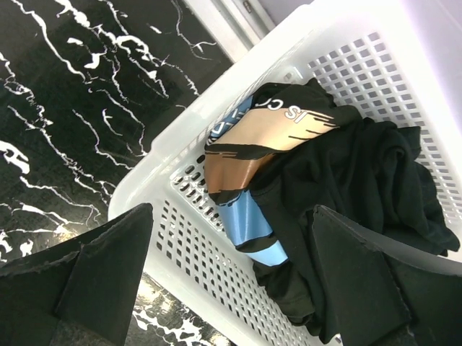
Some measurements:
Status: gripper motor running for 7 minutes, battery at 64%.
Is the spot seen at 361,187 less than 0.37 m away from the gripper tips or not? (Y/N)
Y.
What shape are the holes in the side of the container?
The holes are small and round.
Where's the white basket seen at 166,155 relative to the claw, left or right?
left
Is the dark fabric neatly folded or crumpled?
The dark fabric is crumpled.
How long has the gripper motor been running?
7 minutes
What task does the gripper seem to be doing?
It seems to be picking up clothing from, or putting it into, a laundry basket.
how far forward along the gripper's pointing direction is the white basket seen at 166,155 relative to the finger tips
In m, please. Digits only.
0.042
